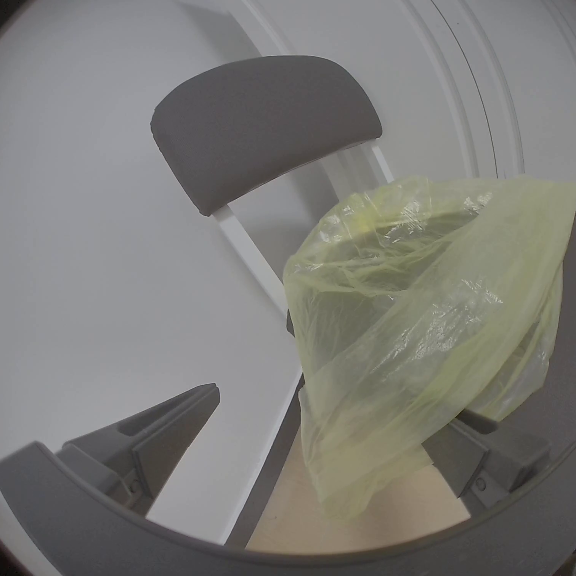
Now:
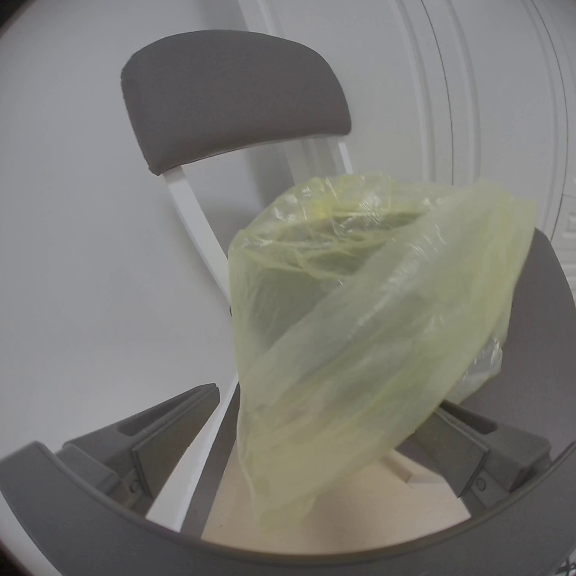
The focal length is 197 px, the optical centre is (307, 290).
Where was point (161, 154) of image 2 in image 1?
[208, 199]
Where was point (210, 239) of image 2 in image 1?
[263, 265]
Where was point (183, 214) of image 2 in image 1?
[237, 247]
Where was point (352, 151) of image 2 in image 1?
[386, 153]
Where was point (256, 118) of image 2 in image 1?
[287, 146]
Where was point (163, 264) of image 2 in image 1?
[223, 284]
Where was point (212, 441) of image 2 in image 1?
[272, 439]
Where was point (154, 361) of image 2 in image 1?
[221, 370]
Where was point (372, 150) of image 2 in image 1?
[407, 148]
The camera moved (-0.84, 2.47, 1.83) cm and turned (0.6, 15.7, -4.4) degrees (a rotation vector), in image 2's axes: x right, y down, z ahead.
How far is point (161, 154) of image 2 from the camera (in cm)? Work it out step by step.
Match in image 1: (208, 199)
Lens distortion: too large to triangulate
Depth ≈ 15.3 cm
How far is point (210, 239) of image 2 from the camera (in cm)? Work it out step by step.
Match in image 1: (263, 265)
Lens distortion: too large to triangulate
Depth ≈ 23.4 cm
